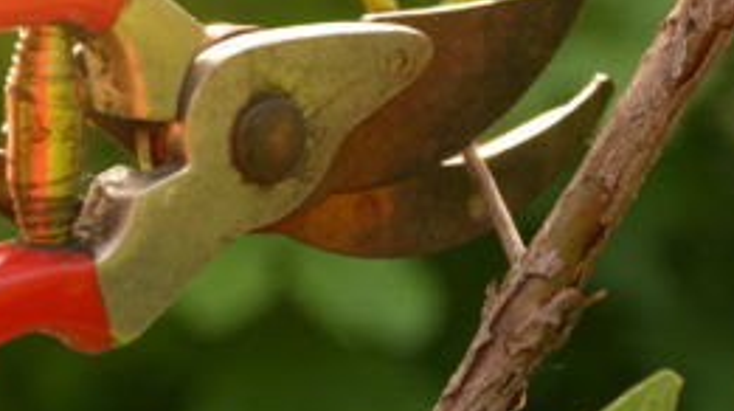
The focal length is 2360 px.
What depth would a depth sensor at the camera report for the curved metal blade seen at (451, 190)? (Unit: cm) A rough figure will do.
39

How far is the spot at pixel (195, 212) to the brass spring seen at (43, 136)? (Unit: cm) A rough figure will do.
3

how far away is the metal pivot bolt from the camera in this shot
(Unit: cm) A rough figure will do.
36

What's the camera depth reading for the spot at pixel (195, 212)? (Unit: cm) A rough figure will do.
36

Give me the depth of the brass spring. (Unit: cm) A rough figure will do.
35

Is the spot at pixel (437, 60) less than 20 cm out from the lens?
No.

